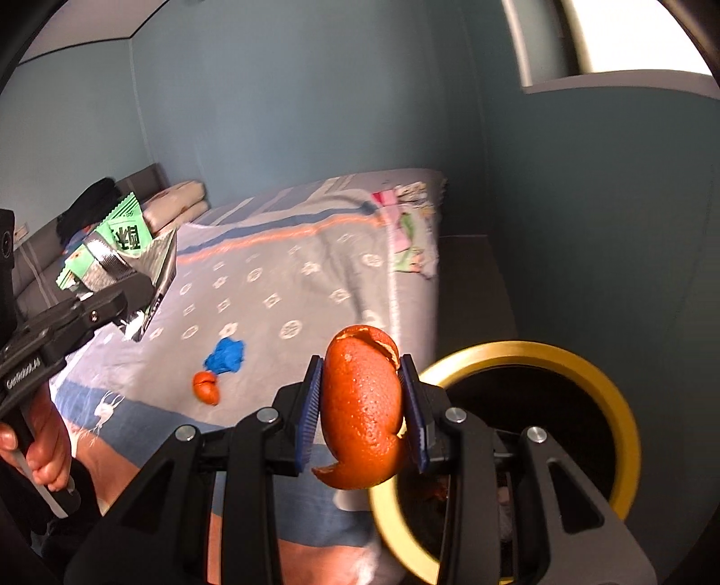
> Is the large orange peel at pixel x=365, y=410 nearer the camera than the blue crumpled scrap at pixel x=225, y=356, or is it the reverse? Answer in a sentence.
Out of the large orange peel at pixel x=365, y=410 and the blue crumpled scrap at pixel x=225, y=356, closest to the camera is the large orange peel.
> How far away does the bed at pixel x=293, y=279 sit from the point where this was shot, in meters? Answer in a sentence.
From where the picture was taken, the bed at pixel x=293, y=279 is about 0.630 meters away.
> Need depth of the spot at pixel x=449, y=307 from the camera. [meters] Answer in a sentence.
The camera sees the spot at pixel x=449, y=307 at a depth of 1.199 meters.
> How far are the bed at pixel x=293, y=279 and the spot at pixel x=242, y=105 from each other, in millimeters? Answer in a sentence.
Between the bed at pixel x=293, y=279 and the spot at pixel x=242, y=105, the distance is 1662 millimeters.
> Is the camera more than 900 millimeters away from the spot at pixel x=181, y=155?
yes
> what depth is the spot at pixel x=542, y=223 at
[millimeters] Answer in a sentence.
Along the camera's viewing axis, the spot at pixel x=542, y=223 is 651 millimeters out.
